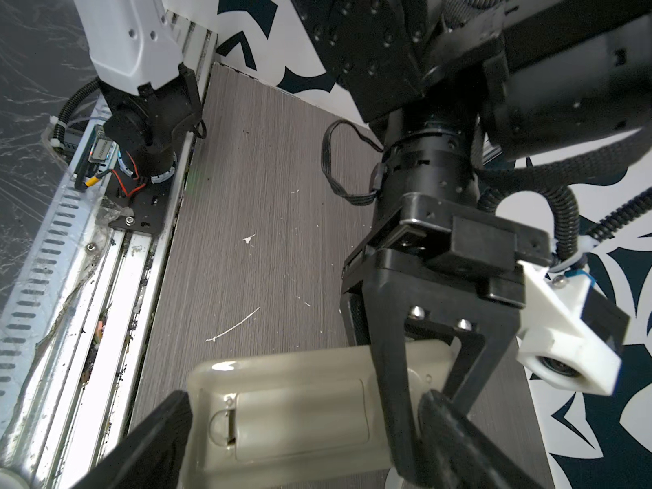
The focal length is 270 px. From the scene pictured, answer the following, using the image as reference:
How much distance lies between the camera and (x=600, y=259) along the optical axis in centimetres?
57.0

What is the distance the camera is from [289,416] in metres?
0.113

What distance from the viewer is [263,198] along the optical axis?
0.446 meters

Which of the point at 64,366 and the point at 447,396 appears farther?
the point at 64,366

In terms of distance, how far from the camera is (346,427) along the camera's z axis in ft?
0.386

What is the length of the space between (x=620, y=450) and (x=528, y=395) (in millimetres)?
129

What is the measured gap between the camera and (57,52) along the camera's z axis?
362mm

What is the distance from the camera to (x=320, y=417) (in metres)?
0.116

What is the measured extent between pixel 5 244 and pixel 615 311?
508mm

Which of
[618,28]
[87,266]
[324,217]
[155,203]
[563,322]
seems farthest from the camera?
[324,217]

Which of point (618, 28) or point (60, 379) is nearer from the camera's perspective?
point (618, 28)

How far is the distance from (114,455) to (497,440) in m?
0.631

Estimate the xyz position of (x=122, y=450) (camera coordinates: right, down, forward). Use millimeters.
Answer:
(-47, 44, 59)

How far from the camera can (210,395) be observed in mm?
110

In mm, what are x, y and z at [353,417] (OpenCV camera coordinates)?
(11, 71, 120)

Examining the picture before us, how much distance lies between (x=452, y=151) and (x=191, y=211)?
0.347 metres

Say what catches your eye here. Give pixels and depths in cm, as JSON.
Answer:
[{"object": "remote control", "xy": [293, 423], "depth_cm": 11.3}]

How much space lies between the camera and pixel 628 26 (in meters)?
0.113
